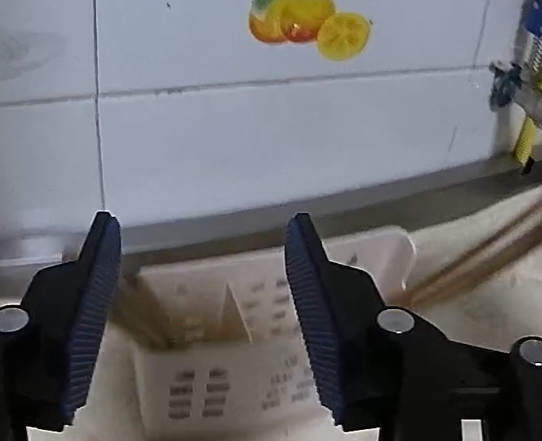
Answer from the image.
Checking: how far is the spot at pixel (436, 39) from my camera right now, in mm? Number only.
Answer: 370
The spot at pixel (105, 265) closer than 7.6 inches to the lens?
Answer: Yep.
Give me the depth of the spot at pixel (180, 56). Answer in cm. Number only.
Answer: 29.1
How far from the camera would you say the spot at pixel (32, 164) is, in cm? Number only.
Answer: 29.7
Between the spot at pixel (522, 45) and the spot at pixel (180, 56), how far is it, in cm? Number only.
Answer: 34.2
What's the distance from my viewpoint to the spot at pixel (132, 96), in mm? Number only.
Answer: 295
